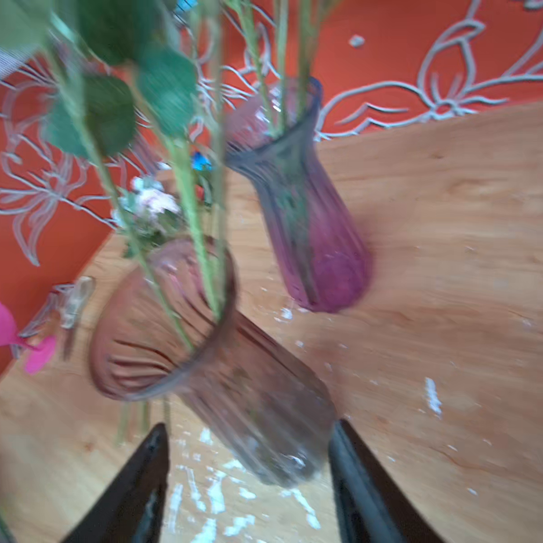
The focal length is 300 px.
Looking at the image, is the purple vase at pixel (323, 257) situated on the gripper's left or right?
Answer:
right
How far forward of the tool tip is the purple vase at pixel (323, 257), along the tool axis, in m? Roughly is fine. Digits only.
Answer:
0.23
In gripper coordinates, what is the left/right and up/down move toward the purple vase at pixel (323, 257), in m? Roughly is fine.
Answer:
0.07 to the right and 0.05 down
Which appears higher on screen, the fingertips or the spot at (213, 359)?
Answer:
the spot at (213, 359)
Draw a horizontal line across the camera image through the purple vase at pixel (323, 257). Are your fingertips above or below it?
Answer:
below
